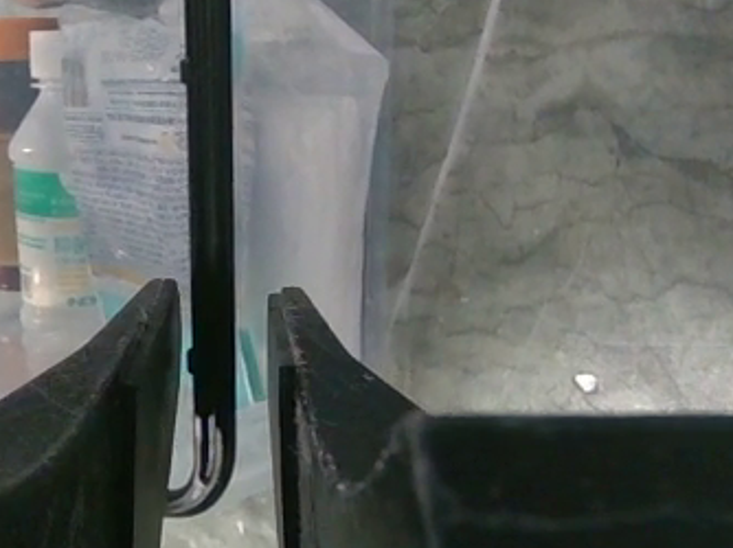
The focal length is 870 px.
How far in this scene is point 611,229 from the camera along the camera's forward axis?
0.165 metres

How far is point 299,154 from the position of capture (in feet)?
0.642

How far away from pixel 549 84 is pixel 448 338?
0.207 feet

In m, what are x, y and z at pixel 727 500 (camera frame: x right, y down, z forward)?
(0.014, 0.008, 0.035)

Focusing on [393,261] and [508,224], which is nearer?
[508,224]

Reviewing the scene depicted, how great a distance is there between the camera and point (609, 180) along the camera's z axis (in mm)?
164

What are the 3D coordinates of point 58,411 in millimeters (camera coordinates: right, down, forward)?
(-31, 14, 86)

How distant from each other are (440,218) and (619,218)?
1.76 inches

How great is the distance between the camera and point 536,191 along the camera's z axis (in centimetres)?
17.6

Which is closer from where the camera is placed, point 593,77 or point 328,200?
point 593,77

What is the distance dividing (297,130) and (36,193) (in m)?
0.086

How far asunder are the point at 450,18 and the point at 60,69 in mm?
110

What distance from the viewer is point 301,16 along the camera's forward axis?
0.188m

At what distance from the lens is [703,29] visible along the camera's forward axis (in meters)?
0.145

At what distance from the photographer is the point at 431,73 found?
191 mm

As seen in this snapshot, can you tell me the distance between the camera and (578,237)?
171mm

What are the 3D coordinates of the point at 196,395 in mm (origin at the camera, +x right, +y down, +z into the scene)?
(-30, 22, 154)

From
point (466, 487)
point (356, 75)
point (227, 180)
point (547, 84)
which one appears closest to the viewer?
point (466, 487)

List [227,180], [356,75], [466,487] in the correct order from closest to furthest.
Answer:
[466,487] → [227,180] → [356,75]

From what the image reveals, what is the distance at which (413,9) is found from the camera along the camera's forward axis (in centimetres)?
19.1

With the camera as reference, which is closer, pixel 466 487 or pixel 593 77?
pixel 466 487

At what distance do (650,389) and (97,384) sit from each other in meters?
0.108
